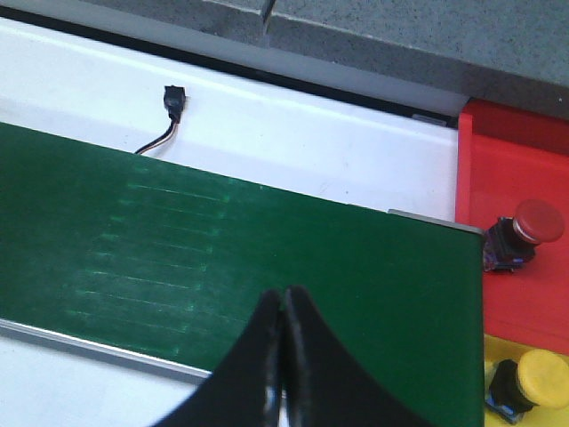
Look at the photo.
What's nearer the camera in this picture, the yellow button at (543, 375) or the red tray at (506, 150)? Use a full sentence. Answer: Comparing how far the yellow button at (543, 375) and the red tray at (506, 150) are from the camera, the nearer is the yellow button.
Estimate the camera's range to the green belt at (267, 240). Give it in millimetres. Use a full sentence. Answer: In this image, the depth of the green belt at (267, 240) is roughly 327 mm.
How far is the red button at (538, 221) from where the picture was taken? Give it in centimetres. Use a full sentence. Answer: Along the camera's viewing axis, the red button at (538, 221) is 34.4 cm out.
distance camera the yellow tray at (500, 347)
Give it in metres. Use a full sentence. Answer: The z-distance from the camera to the yellow tray at (500, 347) is 0.349 m.
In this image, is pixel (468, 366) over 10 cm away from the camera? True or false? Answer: True
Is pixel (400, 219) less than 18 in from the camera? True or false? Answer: True
